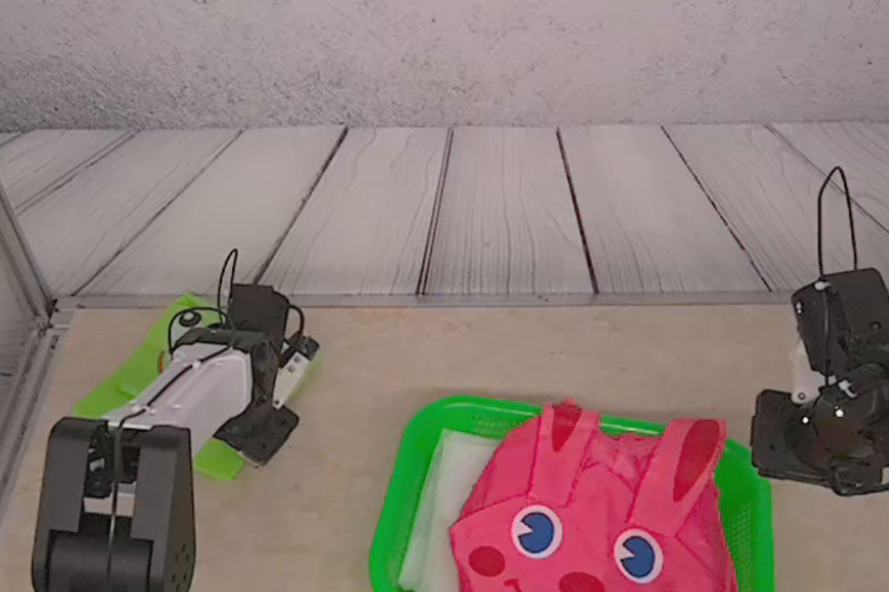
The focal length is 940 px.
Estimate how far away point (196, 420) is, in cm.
70.8
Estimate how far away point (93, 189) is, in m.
1.144
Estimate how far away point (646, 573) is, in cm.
89.7
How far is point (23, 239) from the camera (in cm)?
119.1
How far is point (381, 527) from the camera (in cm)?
91.5
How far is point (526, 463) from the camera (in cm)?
95.5
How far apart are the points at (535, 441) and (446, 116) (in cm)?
38.6
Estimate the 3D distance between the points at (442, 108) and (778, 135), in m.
0.392
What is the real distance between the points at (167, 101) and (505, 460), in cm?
54.7
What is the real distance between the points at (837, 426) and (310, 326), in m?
0.716
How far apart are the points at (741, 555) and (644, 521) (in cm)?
10.2
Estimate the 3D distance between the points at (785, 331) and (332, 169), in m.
0.610
